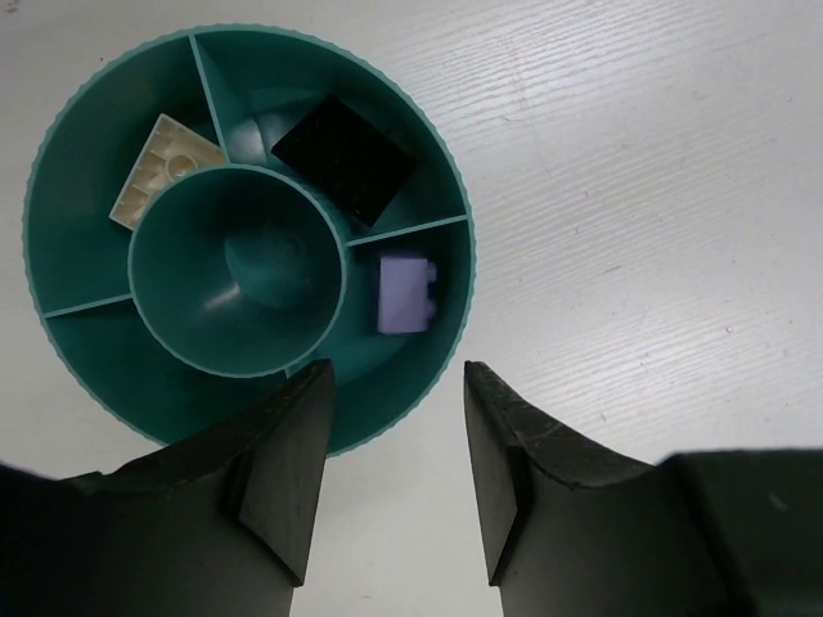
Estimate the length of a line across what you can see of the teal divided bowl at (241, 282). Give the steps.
True span ≈ 14.8 cm
Edge pixels: (25, 223), (473, 250)
Span in pixels = √((473 − 25)² + (250 − 223)²) = 449 px
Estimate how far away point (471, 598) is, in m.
0.314
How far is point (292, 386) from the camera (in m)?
0.119
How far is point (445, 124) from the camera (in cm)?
25.3
